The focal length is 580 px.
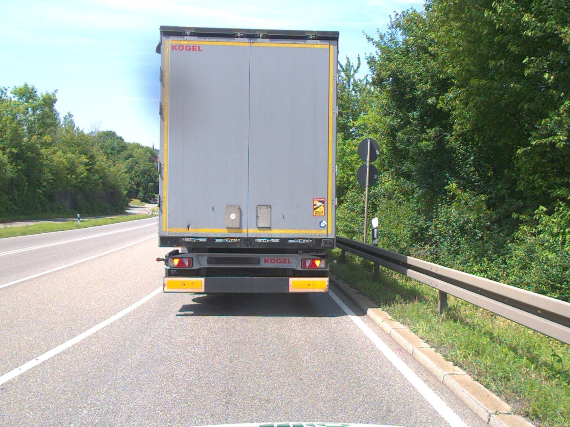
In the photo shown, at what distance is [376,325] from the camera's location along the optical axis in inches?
304

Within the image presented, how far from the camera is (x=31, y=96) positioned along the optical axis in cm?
6433

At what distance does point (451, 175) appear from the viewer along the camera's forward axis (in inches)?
596

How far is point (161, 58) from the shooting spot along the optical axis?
8.01m

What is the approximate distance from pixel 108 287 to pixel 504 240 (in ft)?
27.1

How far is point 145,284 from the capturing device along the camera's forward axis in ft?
38.4

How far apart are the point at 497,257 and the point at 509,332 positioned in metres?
5.37

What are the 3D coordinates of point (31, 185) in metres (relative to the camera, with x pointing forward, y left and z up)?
(57.29, 25.46, 2.65)

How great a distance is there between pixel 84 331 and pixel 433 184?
36.5ft

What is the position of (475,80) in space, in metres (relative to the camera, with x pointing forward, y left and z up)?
(12.49, -4.11, 2.74)

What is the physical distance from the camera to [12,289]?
10.6 m

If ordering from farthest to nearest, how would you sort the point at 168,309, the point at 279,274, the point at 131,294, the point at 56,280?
the point at 56,280 > the point at 131,294 > the point at 279,274 > the point at 168,309

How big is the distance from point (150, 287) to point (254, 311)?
3.25m

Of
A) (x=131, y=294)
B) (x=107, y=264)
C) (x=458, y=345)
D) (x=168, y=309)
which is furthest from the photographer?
(x=107, y=264)

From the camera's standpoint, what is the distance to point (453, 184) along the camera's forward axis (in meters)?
14.9

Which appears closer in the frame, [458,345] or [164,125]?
[458,345]

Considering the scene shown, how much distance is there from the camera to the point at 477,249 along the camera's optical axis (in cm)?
1239

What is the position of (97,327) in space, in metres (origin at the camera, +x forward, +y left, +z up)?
(7.35, 2.41, -1.40)

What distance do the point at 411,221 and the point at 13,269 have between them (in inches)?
435

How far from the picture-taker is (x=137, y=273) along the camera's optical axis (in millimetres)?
13541

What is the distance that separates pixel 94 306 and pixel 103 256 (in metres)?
9.53

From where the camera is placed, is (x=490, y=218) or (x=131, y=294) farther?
(x=490, y=218)

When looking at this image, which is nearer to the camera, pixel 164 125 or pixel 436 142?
pixel 164 125
